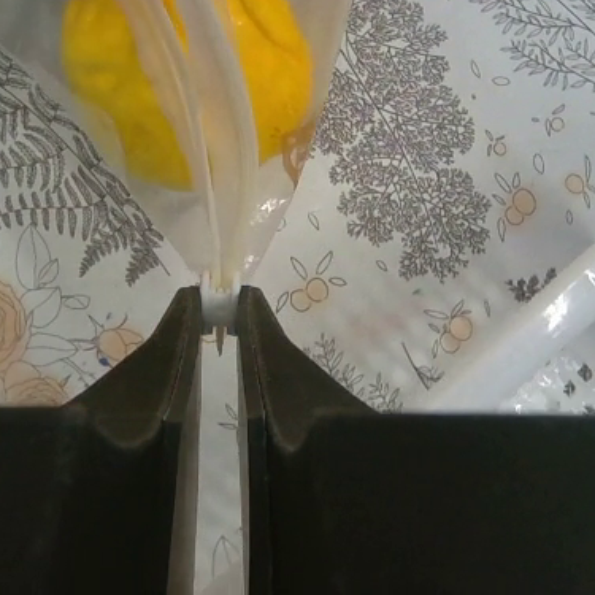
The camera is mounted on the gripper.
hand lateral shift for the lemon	3.1 cm left.
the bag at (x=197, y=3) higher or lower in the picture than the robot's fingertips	Higher.
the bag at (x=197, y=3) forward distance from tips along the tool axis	6.0 cm.
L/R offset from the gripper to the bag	0.6 cm left.
